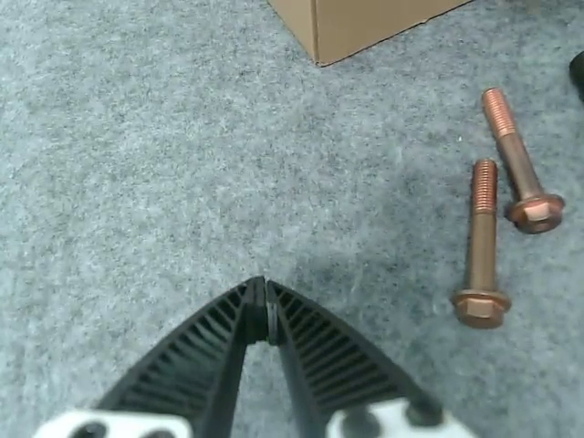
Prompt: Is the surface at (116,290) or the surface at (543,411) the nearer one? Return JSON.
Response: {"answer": "surface at (543,411)"}

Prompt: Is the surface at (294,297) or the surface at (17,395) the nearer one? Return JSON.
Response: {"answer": "surface at (294,297)"}

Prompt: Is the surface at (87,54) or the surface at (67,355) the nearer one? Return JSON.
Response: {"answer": "surface at (67,355)"}

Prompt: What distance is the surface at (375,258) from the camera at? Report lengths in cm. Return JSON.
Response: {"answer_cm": 17.7}

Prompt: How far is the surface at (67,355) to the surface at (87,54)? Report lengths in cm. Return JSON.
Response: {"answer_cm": 17.7}

